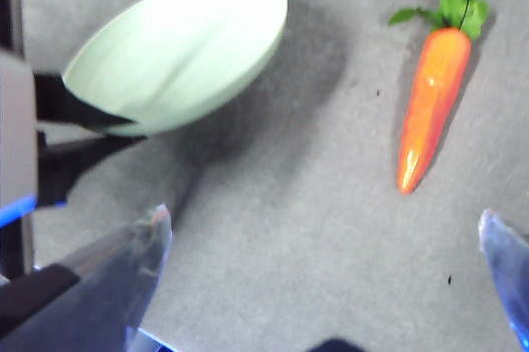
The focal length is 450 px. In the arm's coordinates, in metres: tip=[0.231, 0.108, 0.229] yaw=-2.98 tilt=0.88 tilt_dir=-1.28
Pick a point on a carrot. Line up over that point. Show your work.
Carrot: at (431, 102)
Where the gripper would land: (368, 317)
Gap right in the picture ≈ 0.056 m
Gap up in the picture ≈ 0.153 m
Picture right, in the arm's axes = (cos(yaw), sin(yaw)) = (cos(-2.98), sin(-2.98)) = (-0.987, -0.161)
Picture up, in the arm's axes = (-sin(yaw), cos(yaw)) = (0.161, -0.987)
Move = gap right × picture right + gap up × picture up = 0.056 × (-0.987, -0.161) + 0.153 × (0.161, -0.987) = (-0.031, -0.160) m
Goal = tip + move = (0.231, 0.108) + (-0.031, -0.160) = (0.200, -0.052) m
Length of the move = √((-0.031)² + (-0.160)²) = 0.163 m
Lined up to begin with (within 0.02 m)? 0.163 ≥ 0.02, so no
